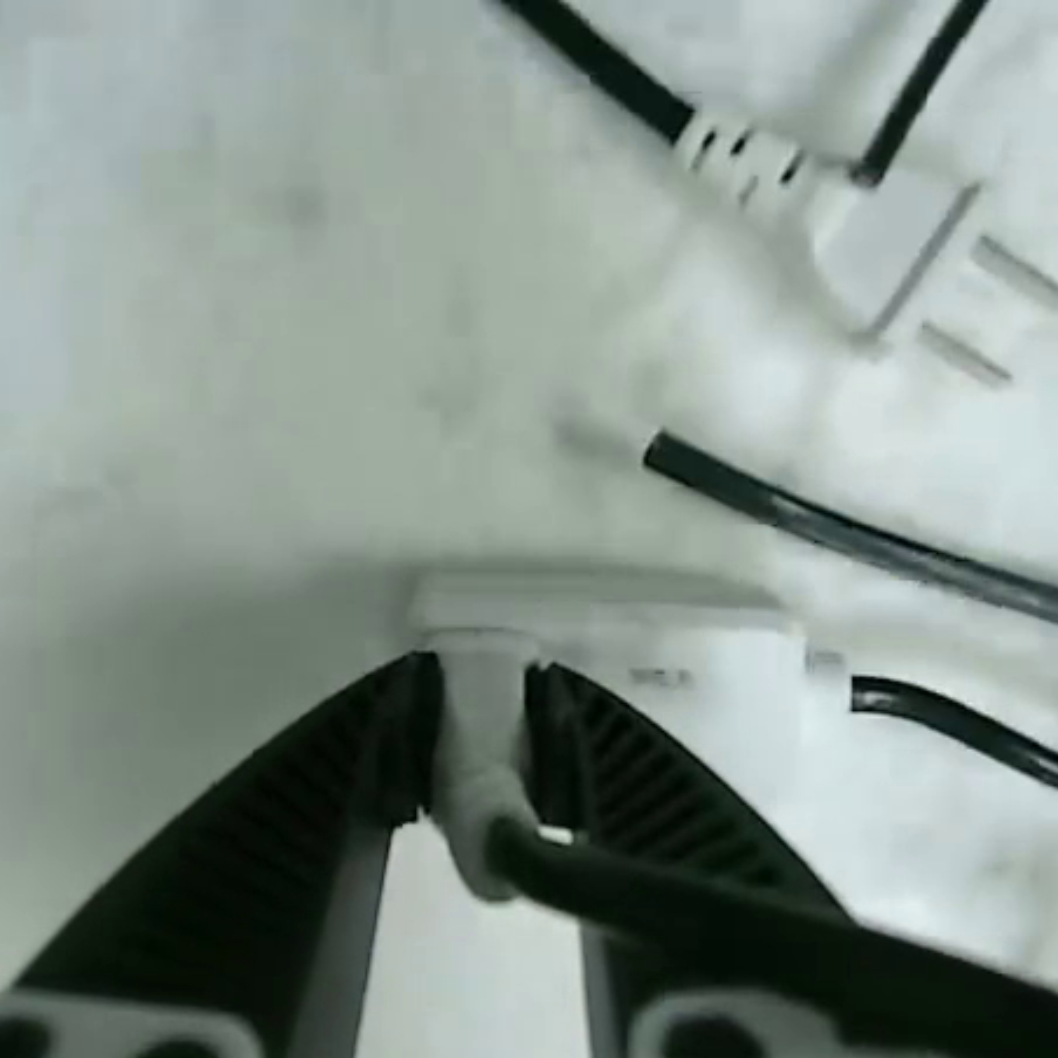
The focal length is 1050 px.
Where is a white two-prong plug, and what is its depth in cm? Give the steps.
Position in the image: (881, 251)
Edge pixels: (843, 325), (891, 169)
Size in pixels = √((891 − 843)² + (325 − 169)²) = 163 px
Real size ≈ 2.1 cm
Depth = focal length × real size ÷ size in pixels = 1050 × 2.1 ÷ 163 = 13.5 cm
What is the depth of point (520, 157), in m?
0.139
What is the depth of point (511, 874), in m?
0.097
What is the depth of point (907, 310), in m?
0.140
